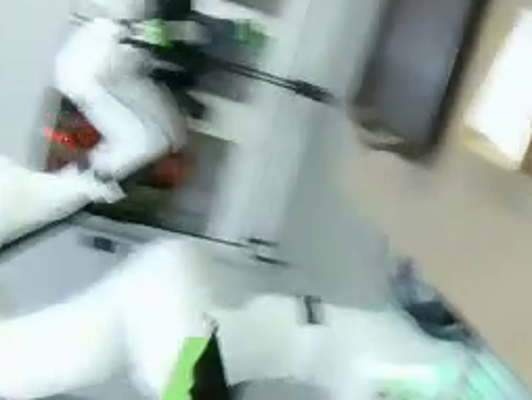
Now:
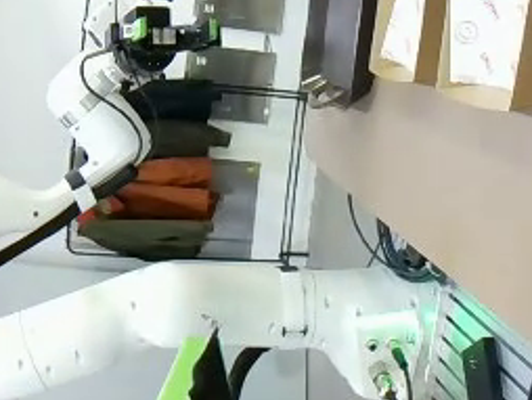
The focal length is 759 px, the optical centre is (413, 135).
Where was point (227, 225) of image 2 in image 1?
[187, 196]
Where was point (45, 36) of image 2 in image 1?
out of view
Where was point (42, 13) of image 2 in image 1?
out of view
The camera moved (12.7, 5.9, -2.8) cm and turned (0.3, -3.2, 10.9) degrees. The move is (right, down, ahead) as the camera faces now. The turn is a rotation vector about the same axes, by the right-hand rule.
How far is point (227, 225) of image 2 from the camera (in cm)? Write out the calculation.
Match in image 1: (187, 196)
Lens distortion: too large to triangulate
Depth ≈ 427.4 cm
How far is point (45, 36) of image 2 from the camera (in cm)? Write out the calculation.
Match in image 1: out of view, so can't triangulate
Depth ≈ 369.5 cm
